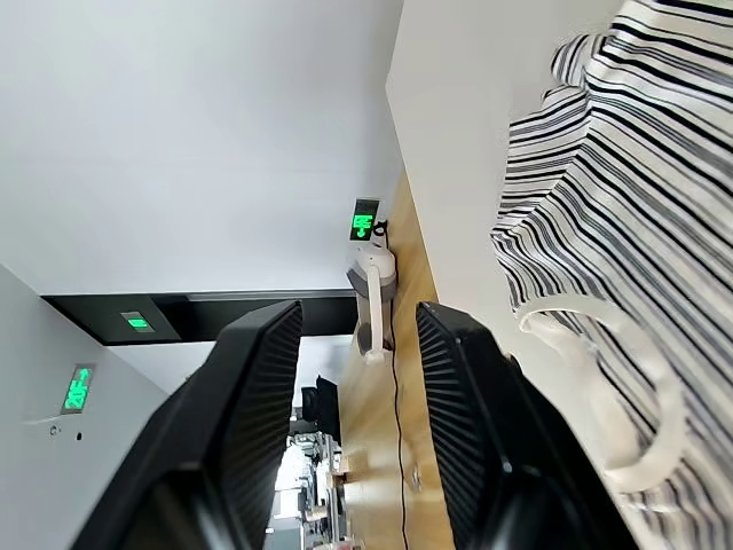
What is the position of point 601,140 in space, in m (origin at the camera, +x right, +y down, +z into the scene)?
(0.171, -0.113, 0.254)

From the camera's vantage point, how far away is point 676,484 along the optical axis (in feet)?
0.66

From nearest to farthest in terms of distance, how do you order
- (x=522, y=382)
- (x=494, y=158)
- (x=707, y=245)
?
1. (x=522, y=382)
2. (x=707, y=245)
3. (x=494, y=158)

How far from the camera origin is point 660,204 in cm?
21.4

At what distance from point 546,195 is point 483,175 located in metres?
0.12

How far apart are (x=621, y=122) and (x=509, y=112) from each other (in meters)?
0.15

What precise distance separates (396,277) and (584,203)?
1.692 ft

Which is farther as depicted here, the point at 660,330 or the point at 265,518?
the point at 660,330

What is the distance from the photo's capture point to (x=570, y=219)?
0.28 m

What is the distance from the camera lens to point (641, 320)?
0.737 feet

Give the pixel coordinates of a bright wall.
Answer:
[171,115]

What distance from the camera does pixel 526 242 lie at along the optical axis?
0.34 metres

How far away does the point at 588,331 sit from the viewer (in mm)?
267

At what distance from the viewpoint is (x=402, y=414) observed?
29.02 inches

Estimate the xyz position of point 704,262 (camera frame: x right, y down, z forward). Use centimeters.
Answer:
(18.5, -1.7, 18.9)

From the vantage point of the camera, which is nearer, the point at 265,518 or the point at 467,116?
the point at 265,518

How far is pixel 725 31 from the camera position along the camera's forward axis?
174mm
